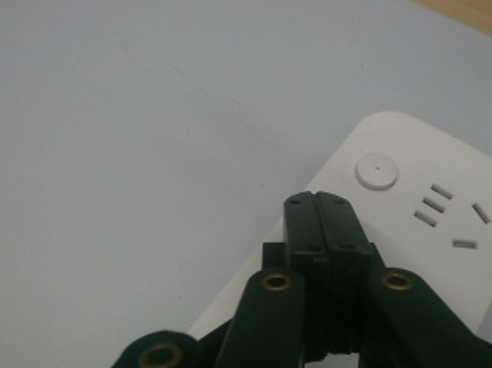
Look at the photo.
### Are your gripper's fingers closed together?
Yes, the fingers are pressed together.

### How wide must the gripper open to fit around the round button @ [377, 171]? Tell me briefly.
Looks like 1.5 cm.

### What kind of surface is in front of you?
It's a plain, flat, pale grey surface.

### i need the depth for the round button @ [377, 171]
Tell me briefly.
The depth is 12.6 cm.

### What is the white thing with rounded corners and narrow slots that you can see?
A power strip

